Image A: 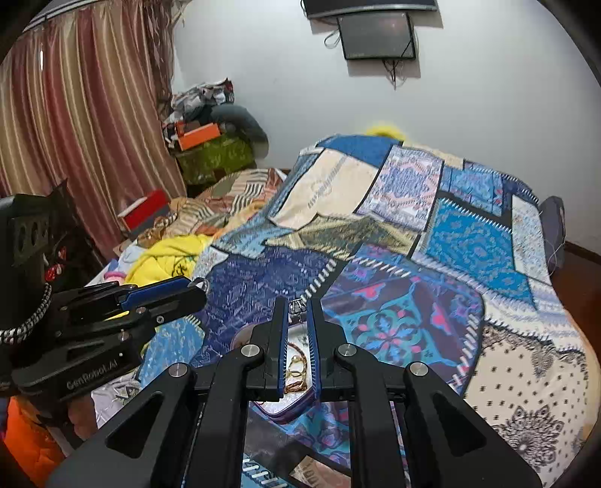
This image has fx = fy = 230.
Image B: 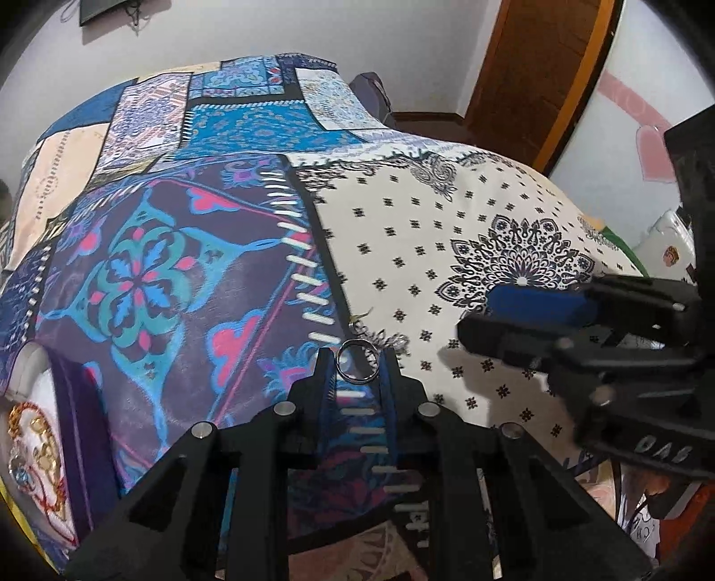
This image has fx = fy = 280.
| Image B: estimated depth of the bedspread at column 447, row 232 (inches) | 7.1 |
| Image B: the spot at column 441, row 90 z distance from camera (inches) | 59.3 |
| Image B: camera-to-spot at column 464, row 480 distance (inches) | 1.9 |
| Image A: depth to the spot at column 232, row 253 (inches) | 16.5 |
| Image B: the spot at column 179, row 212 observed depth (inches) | 5.3 |
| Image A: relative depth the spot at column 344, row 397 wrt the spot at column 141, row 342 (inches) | -1.3 |
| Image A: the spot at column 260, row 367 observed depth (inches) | 2.9 |
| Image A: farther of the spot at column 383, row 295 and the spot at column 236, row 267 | spot at column 236, row 267 |
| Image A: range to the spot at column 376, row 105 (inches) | 43.2 |
